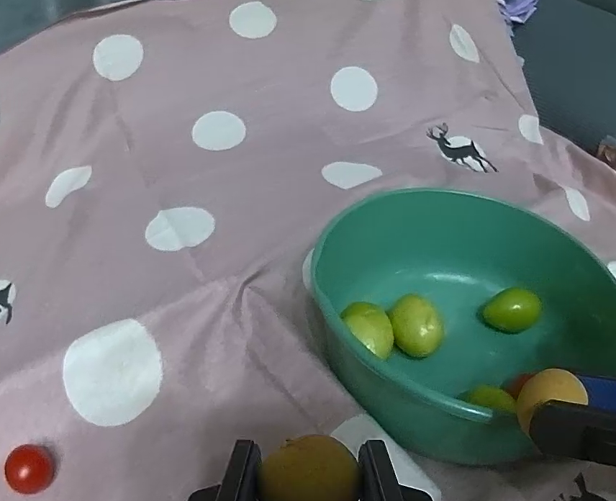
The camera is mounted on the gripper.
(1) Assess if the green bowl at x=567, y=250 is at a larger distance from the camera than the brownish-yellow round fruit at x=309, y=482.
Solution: Yep.
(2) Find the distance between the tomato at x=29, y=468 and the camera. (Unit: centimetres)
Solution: Somewhere near 19.0 centimeters.
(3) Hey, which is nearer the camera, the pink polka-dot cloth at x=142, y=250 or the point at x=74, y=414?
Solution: the point at x=74, y=414
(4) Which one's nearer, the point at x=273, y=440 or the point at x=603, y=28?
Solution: I'd say the point at x=273, y=440.
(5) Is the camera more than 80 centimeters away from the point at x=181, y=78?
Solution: Nope.
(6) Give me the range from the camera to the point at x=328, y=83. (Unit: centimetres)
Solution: I'd estimate 60.5 centimeters.
